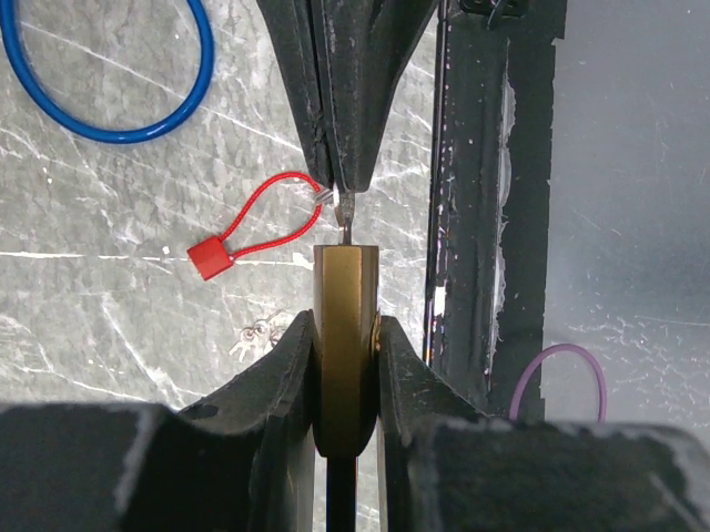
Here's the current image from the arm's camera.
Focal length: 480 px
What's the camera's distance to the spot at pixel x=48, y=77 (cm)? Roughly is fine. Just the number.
45
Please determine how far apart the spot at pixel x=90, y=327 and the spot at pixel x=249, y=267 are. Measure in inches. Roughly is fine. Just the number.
6
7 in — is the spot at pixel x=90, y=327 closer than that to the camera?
No.
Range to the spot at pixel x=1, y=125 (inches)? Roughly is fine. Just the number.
18
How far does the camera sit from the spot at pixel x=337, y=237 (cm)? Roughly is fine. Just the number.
49
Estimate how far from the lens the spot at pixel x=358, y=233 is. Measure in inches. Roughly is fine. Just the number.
19
